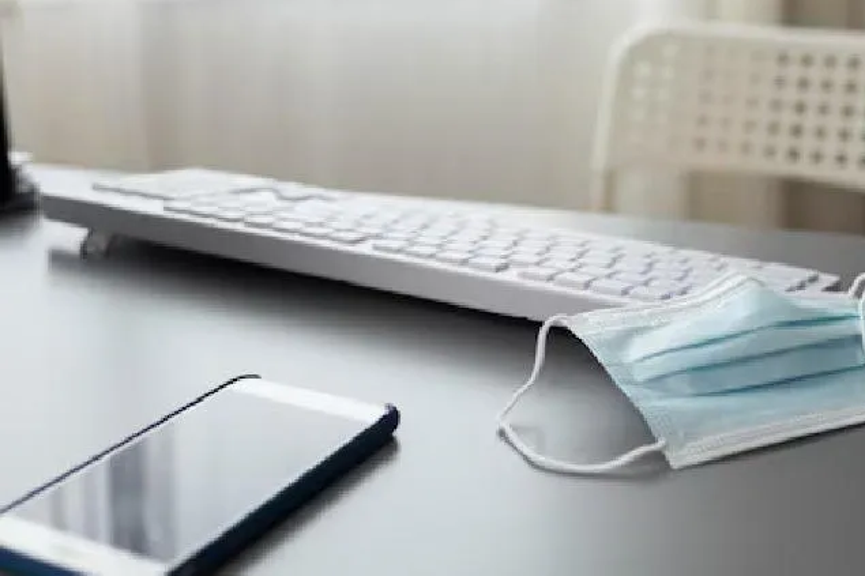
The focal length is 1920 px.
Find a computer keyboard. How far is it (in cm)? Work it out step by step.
Location: (401, 245)
Edge pixels: (46, 196), (831, 283)
Span in pixels = sqrt((831 - 46)^2 + (283 - 196)^2) = 790 px
Physical span: about 41.5 cm
Distance = focal length * physical span / span in pixels = 1920 * 41.5 / 790 = 100.9 cm
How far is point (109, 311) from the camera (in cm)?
97.4
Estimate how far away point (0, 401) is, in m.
0.848
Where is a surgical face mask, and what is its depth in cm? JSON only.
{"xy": [756, 368], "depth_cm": 85.5}
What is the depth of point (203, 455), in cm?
76.6
